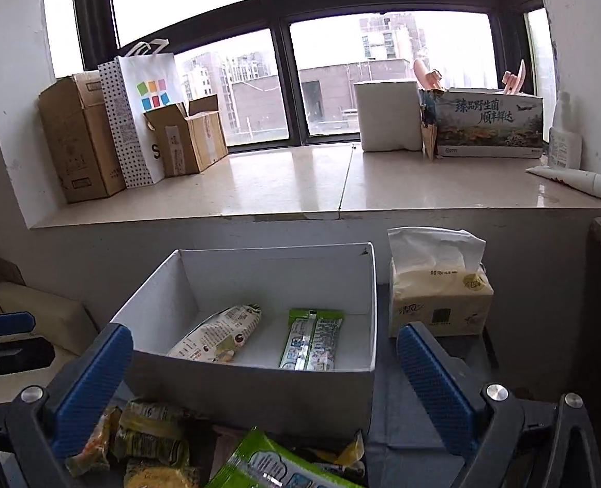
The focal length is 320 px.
[request] What is the Euclidean distance between point (439, 107) and point (163, 360)?
[a] 115.0cm [b] 71.2cm
[reply] [b] 71.2cm
[request] point (340, 361) or point (163, 360) nearer to camera
[a] point (163, 360) [b] point (340, 361)
[reply] [a] point (163, 360)
[request] What depth does the camera see point (227, 288) at?
[a] 29.3cm [b] 47.3cm
[reply] [b] 47.3cm
[request] Say whether point (22, 295) sits closer to the lens than point (169, 400) does.
[a] Yes [b] No
[reply] [b] No
